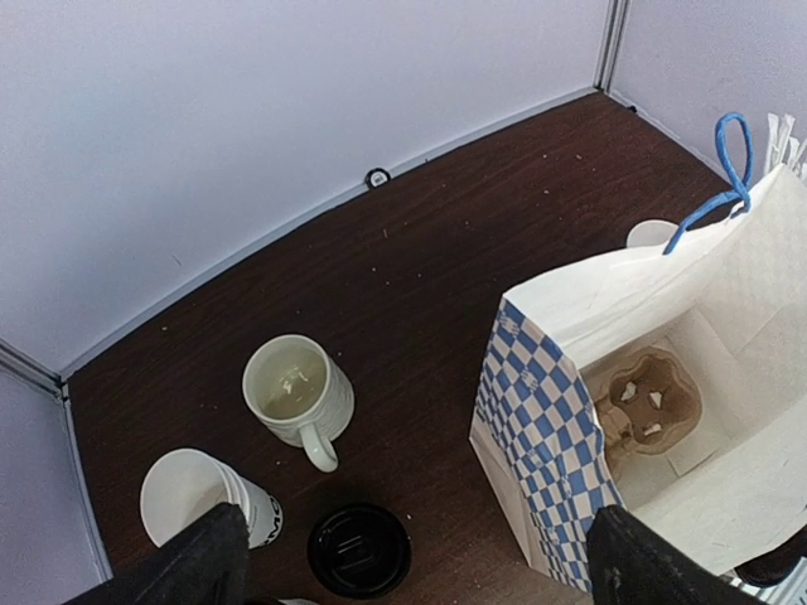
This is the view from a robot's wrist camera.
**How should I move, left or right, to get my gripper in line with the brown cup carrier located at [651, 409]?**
Right.

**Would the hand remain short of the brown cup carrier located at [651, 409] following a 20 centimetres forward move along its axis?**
Yes.

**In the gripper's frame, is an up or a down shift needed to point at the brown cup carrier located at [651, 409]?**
Down.

